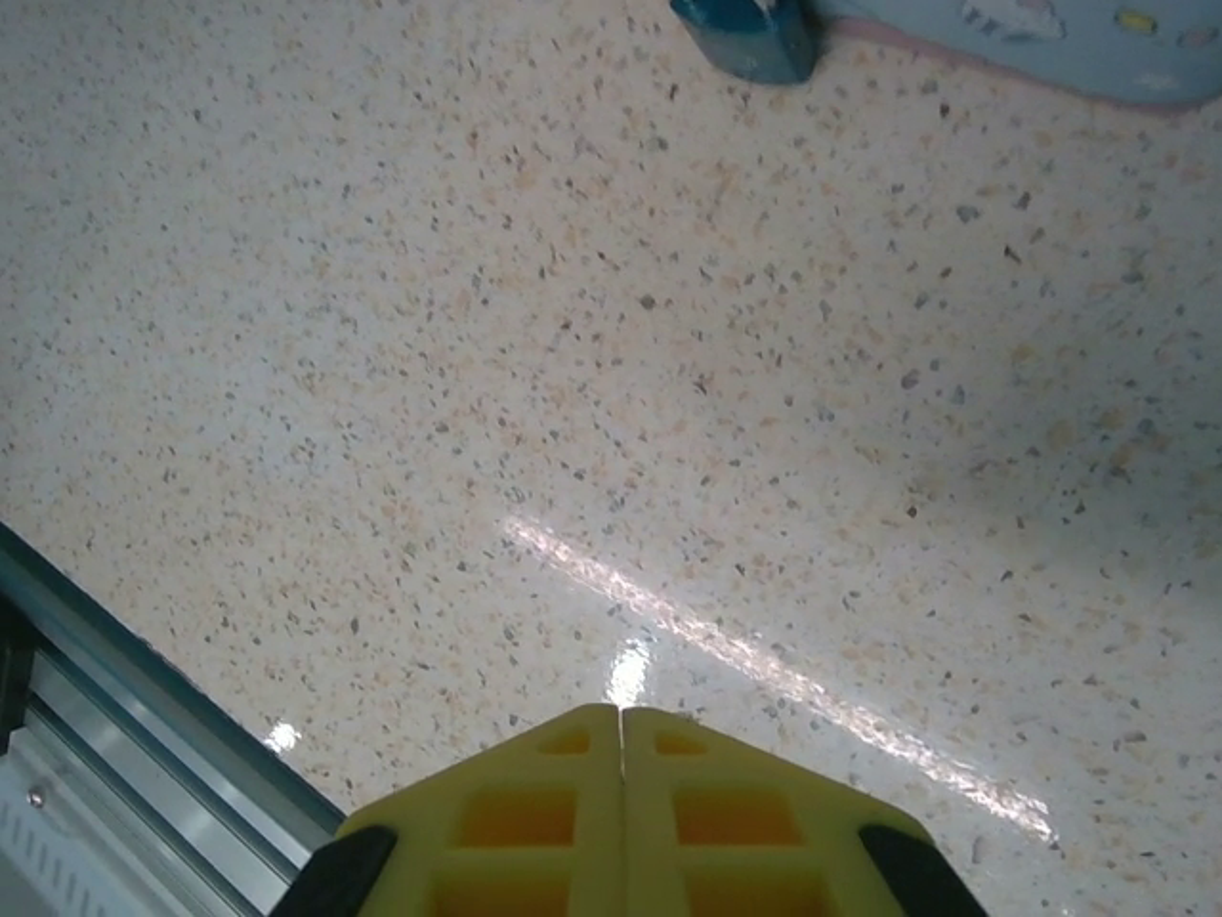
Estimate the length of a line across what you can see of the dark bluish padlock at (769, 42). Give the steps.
Real size ≈ 2.4 cm
Endpoints: (697, 42), (816, 42)
Apparent size = 816 − 697 = 119 px
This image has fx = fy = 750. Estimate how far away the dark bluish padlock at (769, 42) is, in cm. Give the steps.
Depth = focal length × real size ÷ apparent size = 750 × 2.4 ÷ 119 = 15.1 cm
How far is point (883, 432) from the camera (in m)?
0.16
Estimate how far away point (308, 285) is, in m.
0.23
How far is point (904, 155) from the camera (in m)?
0.15
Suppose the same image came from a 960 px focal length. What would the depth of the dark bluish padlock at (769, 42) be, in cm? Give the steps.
Depth = focal length × real size ÷ apparent size = 960 × 2.4 ÷ 119 = 19.4 cm
